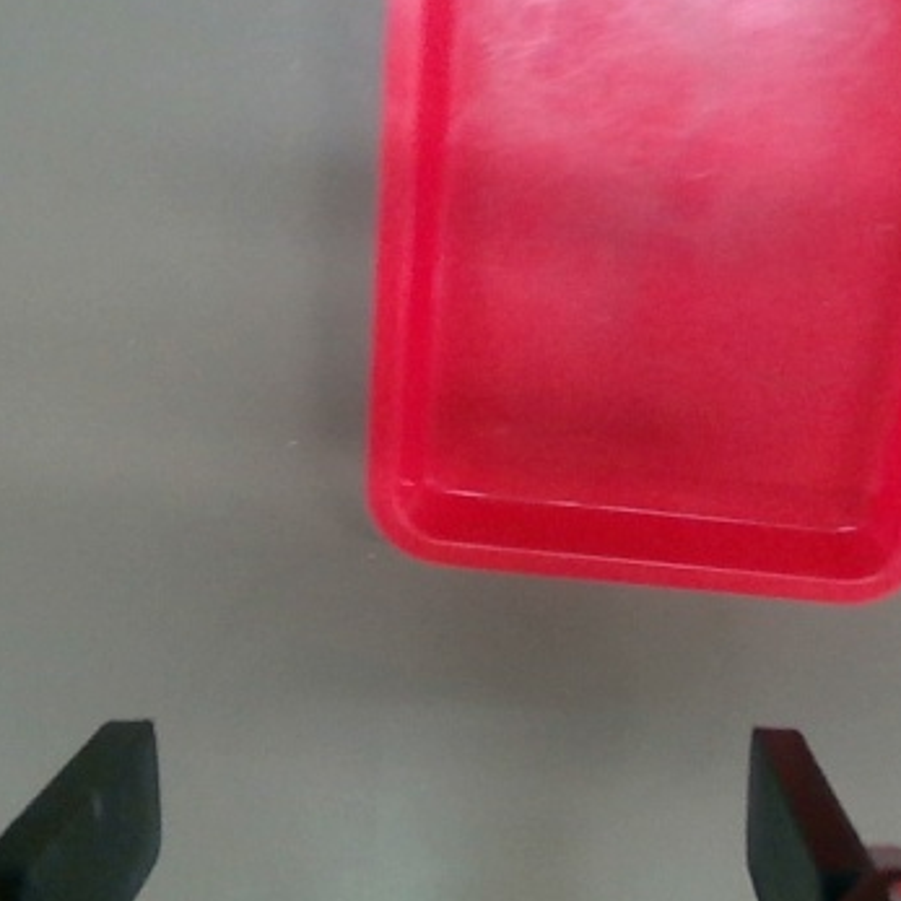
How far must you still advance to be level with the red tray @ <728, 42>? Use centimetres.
27.6 cm more.

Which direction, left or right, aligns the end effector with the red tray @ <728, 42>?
Right, that's it.

